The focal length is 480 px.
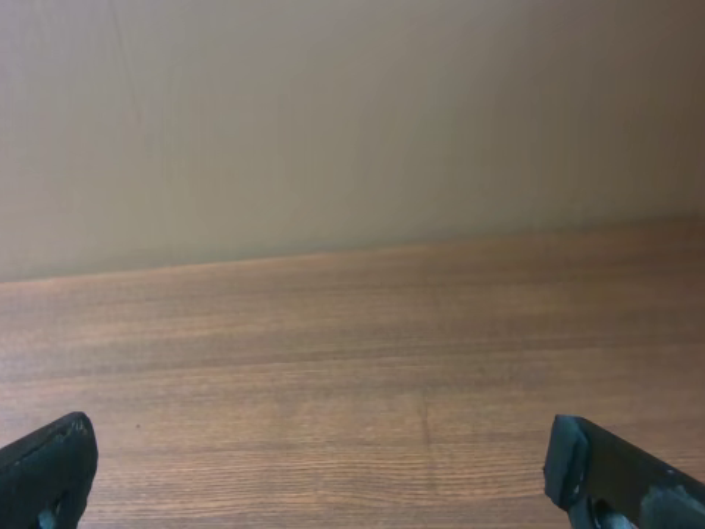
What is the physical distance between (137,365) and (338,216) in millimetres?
305

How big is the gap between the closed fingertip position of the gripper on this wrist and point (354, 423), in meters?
0.267

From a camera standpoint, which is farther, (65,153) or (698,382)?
(65,153)

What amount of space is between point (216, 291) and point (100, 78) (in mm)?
282

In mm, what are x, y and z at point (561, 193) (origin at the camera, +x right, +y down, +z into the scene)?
(267, -91, 621)

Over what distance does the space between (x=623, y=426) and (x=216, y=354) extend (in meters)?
0.330

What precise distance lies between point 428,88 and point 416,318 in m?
0.273

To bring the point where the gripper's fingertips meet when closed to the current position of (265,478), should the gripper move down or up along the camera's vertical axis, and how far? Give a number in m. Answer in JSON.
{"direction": "down", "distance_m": 0.106}

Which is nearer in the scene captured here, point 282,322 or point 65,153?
point 282,322

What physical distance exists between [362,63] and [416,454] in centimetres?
42.1

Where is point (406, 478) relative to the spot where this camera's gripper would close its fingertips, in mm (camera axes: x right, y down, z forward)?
(39, 101, 209)

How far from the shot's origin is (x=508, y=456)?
0.314m

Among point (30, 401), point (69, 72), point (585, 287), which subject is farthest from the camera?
point (69, 72)

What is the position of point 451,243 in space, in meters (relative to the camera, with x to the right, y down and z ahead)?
(0.126, -0.027, 0.616)

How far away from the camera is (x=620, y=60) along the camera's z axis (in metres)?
0.553

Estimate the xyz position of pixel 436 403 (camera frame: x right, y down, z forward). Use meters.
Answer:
(0.063, 0.104, 0.361)

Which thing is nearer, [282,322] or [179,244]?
[282,322]

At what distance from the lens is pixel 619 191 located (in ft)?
2.044

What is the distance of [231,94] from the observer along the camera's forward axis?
55.0cm

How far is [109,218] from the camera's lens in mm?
610

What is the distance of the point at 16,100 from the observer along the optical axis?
54.1 centimetres

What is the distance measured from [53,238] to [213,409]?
0.410 m

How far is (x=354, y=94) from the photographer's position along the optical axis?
0.557m

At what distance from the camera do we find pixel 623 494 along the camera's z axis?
0.251 feet

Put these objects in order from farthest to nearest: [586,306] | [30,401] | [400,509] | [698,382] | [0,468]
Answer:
[586,306] → [30,401] → [698,382] → [400,509] → [0,468]

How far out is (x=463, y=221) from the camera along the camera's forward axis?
0.634 meters

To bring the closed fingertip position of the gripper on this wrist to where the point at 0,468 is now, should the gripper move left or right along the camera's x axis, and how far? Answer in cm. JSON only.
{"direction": "left", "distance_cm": 4.6}
